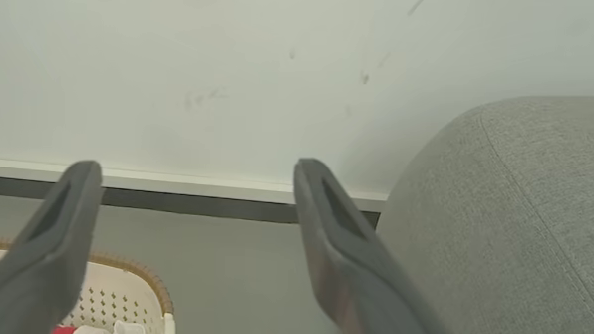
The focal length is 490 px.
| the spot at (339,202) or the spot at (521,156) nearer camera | the spot at (339,202) |
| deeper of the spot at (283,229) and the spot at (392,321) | the spot at (283,229) |
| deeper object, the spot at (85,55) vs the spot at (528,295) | the spot at (85,55) |
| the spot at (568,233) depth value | 32 cm |
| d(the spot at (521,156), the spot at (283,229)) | 40 cm |
